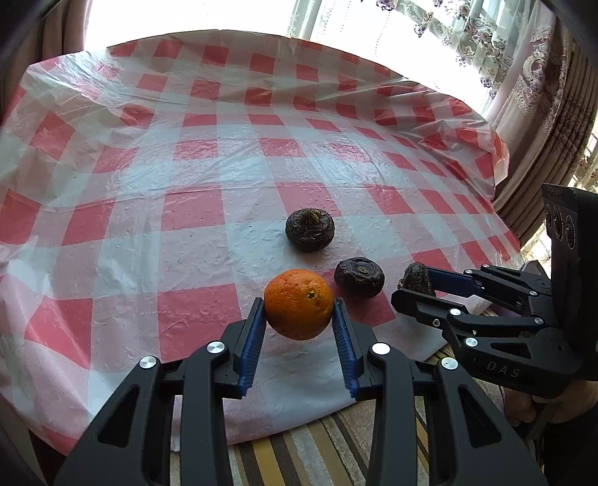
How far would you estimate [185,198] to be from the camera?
0.19 meters

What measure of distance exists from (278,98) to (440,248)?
43.0cm

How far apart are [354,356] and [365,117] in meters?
0.60

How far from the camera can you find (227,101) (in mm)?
371

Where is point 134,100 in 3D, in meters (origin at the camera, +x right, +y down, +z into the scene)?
(-0.280, -0.250, 0.252)

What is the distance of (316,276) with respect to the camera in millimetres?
117

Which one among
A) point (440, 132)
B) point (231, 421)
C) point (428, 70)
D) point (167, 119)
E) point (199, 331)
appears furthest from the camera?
point (428, 70)

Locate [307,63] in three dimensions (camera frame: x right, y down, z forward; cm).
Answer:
(1.9, -46.2, 43.9)

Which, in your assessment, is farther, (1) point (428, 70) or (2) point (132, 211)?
(1) point (428, 70)

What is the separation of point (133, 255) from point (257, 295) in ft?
0.34

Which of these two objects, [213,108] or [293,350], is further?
[213,108]

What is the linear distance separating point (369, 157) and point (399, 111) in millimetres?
310

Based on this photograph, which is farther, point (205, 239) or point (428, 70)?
point (428, 70)

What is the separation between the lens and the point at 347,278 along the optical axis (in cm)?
15.1

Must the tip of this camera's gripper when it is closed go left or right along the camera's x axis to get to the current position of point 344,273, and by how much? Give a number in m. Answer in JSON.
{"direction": "right", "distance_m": 0.030}

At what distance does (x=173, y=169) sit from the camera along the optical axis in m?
0.22

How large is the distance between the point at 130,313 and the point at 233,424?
3.78 inches

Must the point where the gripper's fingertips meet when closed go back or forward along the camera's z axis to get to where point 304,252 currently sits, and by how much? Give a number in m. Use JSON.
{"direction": "forward", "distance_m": 0.056}

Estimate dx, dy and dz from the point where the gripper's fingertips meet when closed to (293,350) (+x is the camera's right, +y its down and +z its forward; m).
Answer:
(-0.004, 0.030, 0.005)

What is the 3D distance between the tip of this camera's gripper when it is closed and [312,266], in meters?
0.06

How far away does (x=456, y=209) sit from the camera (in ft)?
1.06

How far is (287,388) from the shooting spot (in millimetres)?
118

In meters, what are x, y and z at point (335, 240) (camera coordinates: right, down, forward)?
(0.031, -0.006, 0.203)

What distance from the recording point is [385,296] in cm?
17.8

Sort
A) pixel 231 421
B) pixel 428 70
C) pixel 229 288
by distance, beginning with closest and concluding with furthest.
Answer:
pixel 231 421 → pixel 229 288 → pixel 428 70

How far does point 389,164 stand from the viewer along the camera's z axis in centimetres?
34.7

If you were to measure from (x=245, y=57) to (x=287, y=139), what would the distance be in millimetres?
298
